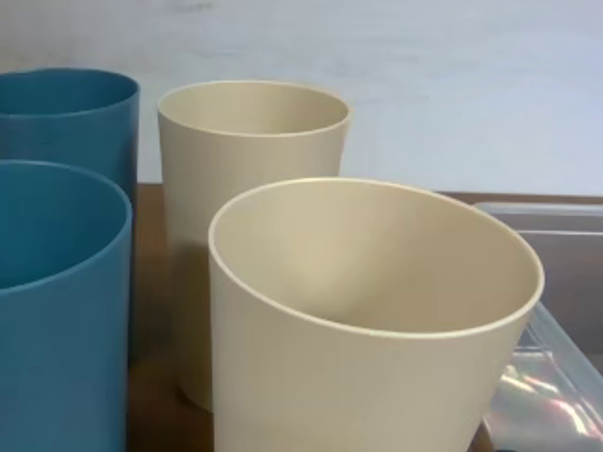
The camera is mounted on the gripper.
> i need the depth for the point at [53, 130]
[inches] Roughly is fine. Digits only.
10
> Guess how far the point at [203, 302] is from the lens. [inches] Roughly is fine. Digits only.
12
> depth from camera for the point at [464, 289]
[inches] Roughly is fine. Digits only.
8
> Of the point at [168, 197] and the point at [404, 81], which is a longer way from the camera?
point at [404, 81]
> How do the point at [359, 180] and the point at [153, 355] compare, which is closer to the camera?
point at [359, 180]
> The point at [359, 180] from the point at [53, 130], distance? [inches] Roughly is fine. Digits only.
5
> Give the 3D distance separating the point at [153, 355] and the point at [168, 197]. [inches] Roughly is fine. Digits only.
5
